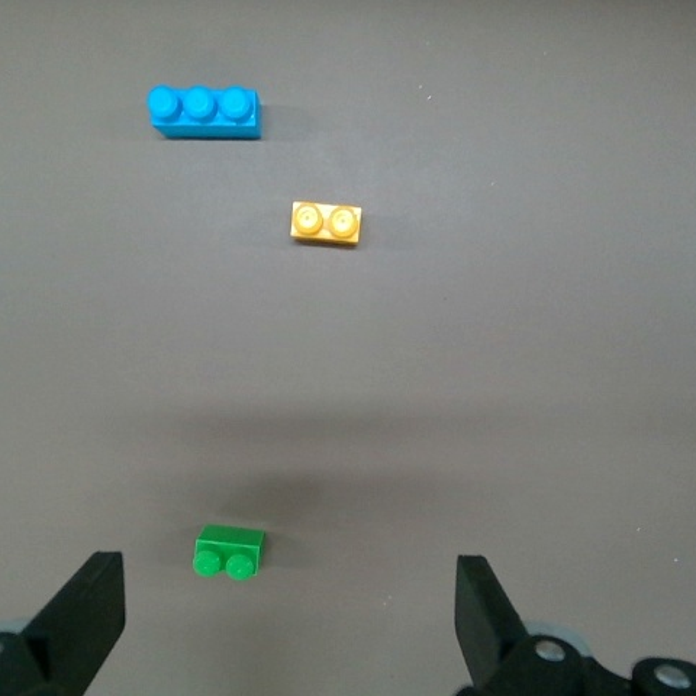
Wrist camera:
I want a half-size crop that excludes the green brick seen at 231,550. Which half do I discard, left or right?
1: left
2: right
1
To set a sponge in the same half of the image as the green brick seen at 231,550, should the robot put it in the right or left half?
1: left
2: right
1
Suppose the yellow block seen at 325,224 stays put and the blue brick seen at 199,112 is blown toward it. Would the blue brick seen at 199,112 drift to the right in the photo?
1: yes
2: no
1
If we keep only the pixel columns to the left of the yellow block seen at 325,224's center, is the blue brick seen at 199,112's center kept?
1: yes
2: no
1
